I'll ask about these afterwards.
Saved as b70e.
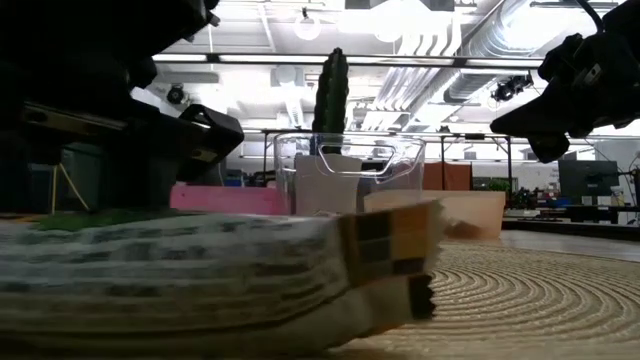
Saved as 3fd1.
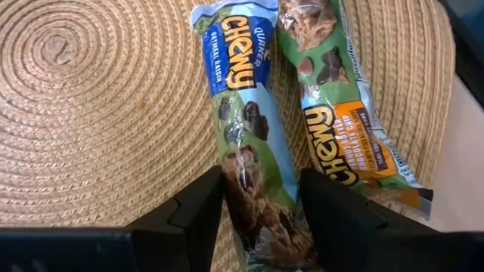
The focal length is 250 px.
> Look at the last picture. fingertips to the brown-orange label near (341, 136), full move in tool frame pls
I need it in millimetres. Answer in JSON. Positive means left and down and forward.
{"left_mm": -27, "down_mm": -24, "forward_mm": -10}
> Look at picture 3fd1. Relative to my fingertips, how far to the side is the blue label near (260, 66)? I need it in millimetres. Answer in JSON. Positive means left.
{"left_mm": 4}
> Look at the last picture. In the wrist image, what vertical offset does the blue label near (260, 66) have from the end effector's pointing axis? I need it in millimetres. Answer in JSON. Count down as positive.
{"down_mm": -49}
